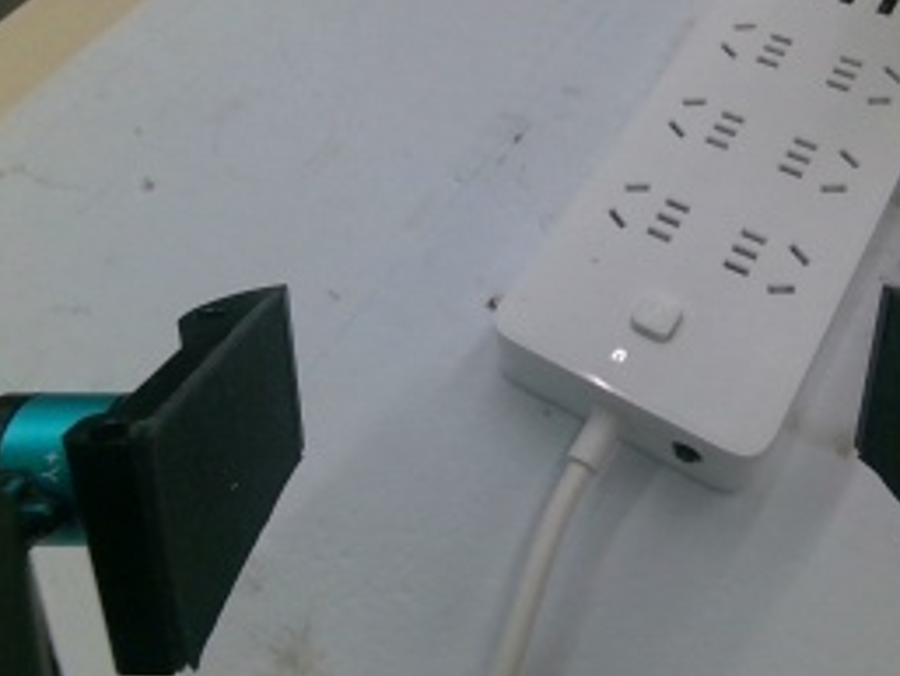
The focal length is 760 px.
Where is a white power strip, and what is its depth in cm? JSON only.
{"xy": [663, 316], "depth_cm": 21.6}
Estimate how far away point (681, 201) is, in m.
0.243
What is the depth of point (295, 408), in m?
0.113
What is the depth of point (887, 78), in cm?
26.6
